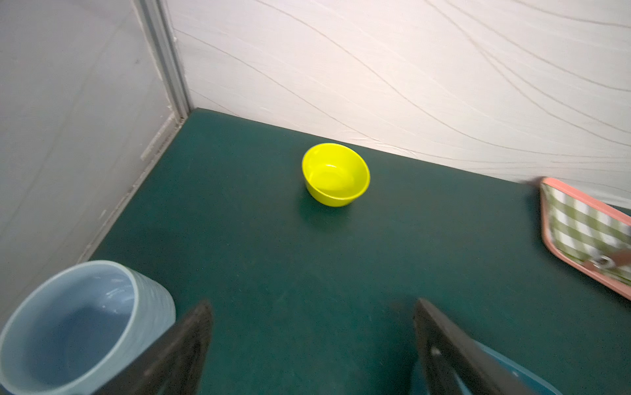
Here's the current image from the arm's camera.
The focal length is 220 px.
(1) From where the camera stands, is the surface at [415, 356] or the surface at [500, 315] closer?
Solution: The surface at [415, 356]
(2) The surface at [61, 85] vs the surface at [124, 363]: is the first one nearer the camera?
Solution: Nope
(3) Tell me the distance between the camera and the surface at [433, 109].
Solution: About 0.407 m
